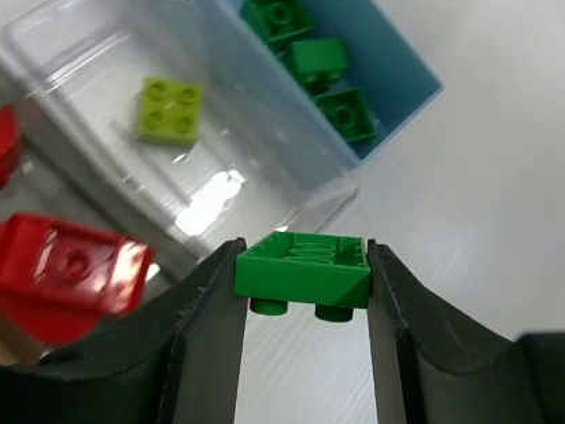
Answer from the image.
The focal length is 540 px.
Q: Hey, the place where the dark green lego at pixel (344,109) is: how would the green brick at pixel (317,63) have to move to get there, in the camera's left/right, up/down and forward/back?
A: 1.6 cm to the right, 2.4 cm down, 1.3 cm forward
Q: Taking the green brick at pixel (317,63) as the reference point, is the small green lego at pixel (170,104) to the right or to the left in the picture?
A: Left
